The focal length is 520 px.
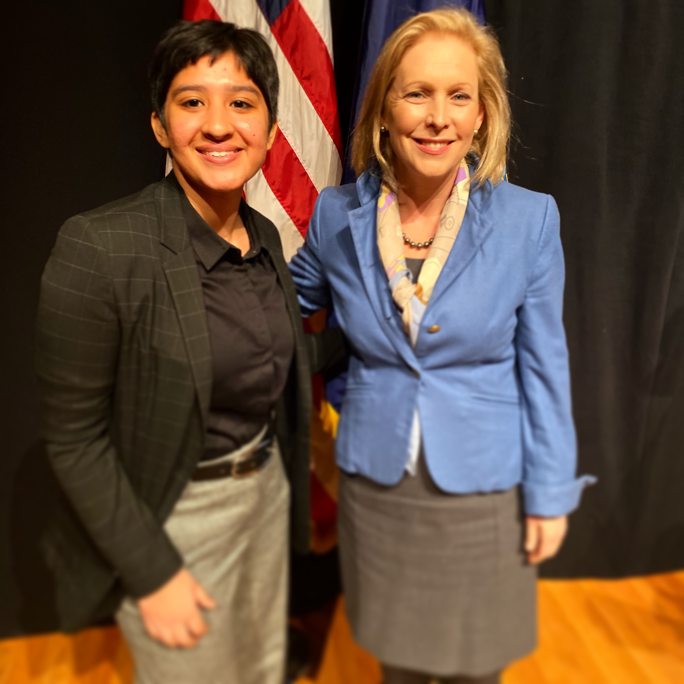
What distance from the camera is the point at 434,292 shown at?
3.24 feet

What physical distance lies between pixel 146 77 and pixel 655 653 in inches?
79.9

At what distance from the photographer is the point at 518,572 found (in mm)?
1093

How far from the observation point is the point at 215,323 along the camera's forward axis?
93cm

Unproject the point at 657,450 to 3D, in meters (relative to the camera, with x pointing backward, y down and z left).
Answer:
(-1.68, 0.35, -1.02)

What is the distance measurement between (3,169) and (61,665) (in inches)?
51.7

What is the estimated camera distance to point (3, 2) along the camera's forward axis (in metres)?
1.15

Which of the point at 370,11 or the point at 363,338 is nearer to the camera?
the point at 363,338

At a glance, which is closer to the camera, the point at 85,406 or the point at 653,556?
the point at 85,406

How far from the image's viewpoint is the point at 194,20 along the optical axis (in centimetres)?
123

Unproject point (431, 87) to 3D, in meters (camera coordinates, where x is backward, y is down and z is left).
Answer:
(-0.96, -0.47, -0.17)

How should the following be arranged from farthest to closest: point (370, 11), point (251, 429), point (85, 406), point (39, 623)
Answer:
1. point (39, 623)
2. point (370, 11)
3. point (251, 429)
4. point (85, 406)

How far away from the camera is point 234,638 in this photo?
3.57ft

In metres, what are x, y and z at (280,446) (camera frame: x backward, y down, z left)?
(-1.21, 0.24, 0.14)

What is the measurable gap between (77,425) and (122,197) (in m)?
0.61

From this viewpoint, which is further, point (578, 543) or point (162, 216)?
point (578, 543)

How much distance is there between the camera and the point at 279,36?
1.28m

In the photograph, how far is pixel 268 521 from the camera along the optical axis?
44.5 inches

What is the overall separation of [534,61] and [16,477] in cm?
184

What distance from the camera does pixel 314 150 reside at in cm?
134

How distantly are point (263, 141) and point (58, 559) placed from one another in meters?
0.88

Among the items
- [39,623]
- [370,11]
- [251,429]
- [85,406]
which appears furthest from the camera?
[39,623]

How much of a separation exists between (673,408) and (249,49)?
1.58m
